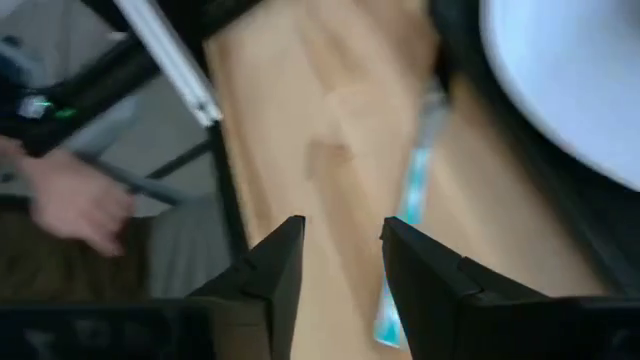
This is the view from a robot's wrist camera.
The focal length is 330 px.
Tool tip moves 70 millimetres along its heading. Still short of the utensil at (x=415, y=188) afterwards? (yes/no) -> yes
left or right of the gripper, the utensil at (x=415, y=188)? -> right
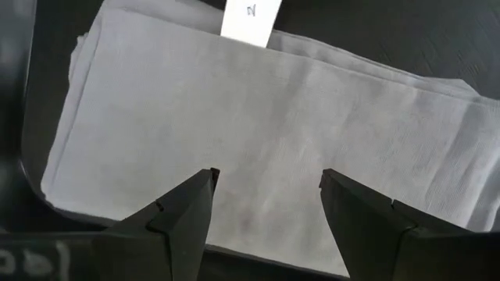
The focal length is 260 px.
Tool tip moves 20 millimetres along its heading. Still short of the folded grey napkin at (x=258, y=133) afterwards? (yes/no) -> yes
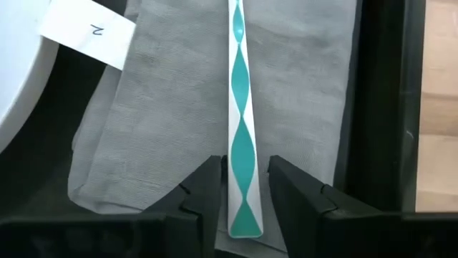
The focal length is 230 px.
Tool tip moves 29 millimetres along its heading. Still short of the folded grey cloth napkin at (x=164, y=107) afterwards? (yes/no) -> no
